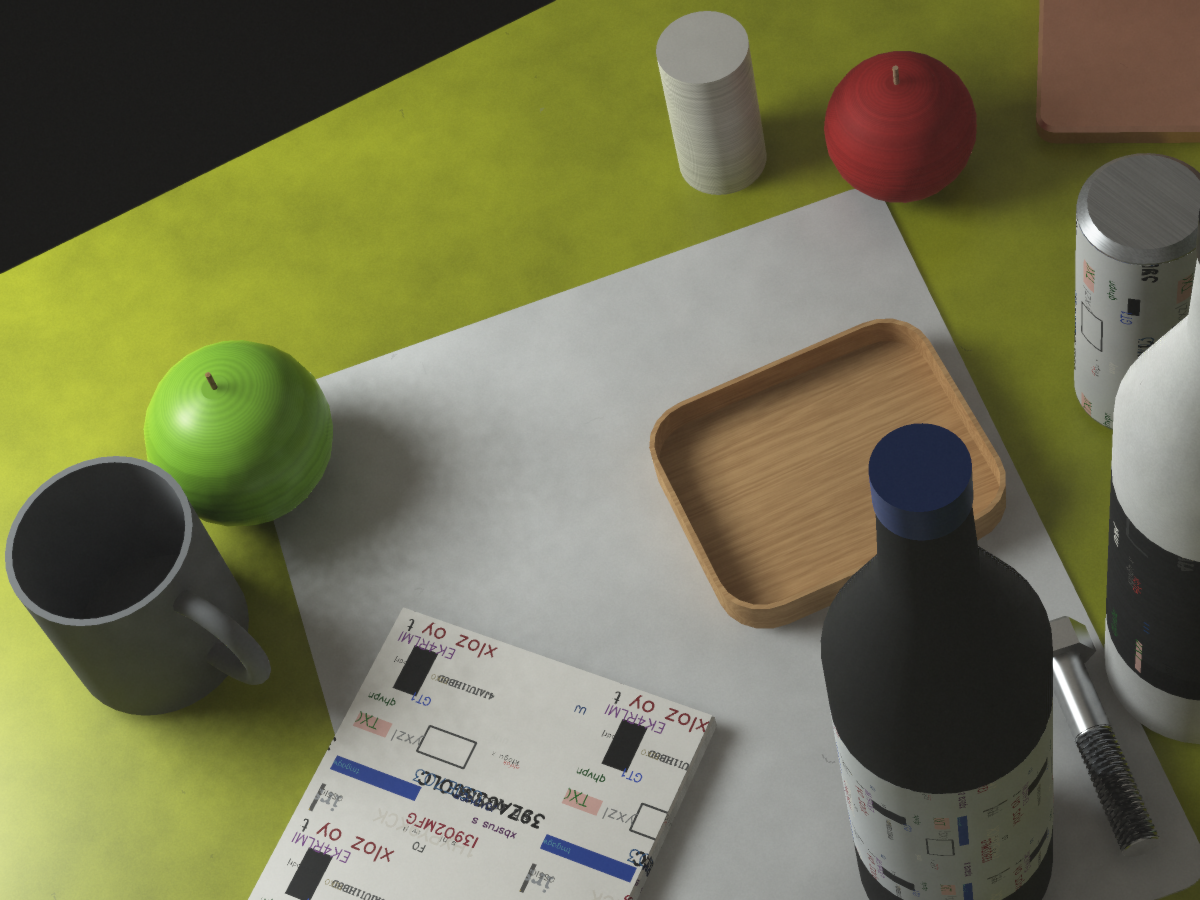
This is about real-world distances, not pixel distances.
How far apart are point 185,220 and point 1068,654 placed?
481mm

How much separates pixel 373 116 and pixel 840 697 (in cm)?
51.0

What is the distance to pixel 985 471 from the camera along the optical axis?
3.502ft

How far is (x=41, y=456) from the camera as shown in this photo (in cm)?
115.3

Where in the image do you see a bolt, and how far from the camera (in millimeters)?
[1098, 739], 979 millimeters

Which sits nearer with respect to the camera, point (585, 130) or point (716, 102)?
point (716, 102)

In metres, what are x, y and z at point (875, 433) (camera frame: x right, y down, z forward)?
(0.119, -0.007, 1.086)

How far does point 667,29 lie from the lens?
112.0cm

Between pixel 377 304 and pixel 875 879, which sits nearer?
pixel 875 879

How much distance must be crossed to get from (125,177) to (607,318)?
4.698 feet

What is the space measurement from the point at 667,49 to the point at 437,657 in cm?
28.9

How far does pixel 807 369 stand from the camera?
1.11m

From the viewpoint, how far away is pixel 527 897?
993mm

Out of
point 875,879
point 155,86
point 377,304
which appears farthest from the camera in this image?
point 155,86

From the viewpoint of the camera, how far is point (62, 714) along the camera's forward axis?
108.1cm

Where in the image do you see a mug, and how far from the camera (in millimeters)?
(114,562), 1103 millimeters

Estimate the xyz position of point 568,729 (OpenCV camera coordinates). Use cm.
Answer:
(-1.3, 11.5, 102.8)

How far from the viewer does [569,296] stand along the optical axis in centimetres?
115.2

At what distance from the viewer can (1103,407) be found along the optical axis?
1.06 meters
